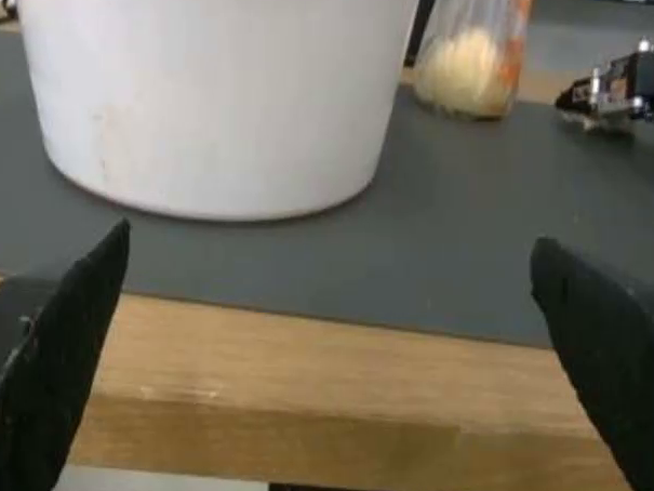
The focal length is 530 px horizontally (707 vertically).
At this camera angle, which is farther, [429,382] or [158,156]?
[158,156]

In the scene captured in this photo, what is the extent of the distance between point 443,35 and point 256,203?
0.279 meters

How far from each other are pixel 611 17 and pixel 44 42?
134.85 inches

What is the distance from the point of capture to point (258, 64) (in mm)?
198

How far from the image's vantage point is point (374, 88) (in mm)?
241

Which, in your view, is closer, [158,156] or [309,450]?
[309,450]

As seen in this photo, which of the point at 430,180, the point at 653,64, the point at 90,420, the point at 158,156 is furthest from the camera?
the point at 653,64

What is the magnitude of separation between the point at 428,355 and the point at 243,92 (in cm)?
10.0

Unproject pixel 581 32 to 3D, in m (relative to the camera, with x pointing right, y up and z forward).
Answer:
(1.424, 0.897, 3.067)

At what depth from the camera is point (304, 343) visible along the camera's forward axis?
0.177 meters

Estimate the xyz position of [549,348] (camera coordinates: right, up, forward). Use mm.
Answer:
(79, -28, 193)

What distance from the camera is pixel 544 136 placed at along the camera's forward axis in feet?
1.409

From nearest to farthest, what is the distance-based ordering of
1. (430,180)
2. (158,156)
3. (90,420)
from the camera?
(90,420)
(158,156)
(430,180)

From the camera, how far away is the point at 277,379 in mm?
162

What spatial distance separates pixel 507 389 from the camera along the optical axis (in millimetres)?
173

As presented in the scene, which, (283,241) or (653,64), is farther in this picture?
(653,64)

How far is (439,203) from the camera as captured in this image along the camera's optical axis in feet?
0.942

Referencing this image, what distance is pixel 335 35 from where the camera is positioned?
208mm

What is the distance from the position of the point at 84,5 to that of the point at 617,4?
340.8 centimetres

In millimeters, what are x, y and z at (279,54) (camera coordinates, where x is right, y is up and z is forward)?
(-18, 54, 199)

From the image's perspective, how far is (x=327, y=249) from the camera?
0.229 meters

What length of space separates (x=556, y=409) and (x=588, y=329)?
66 mm

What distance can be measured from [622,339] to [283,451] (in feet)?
0.314
